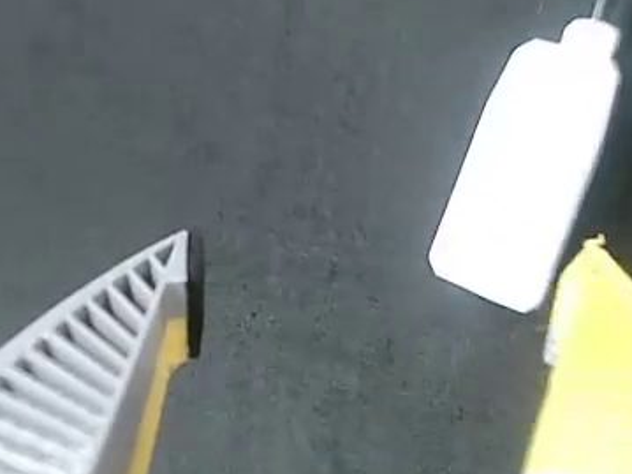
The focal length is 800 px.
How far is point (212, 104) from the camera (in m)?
0.202
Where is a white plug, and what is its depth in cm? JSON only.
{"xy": [525, 175], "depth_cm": 14.8}
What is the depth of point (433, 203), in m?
0.179
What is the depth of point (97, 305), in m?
0.107
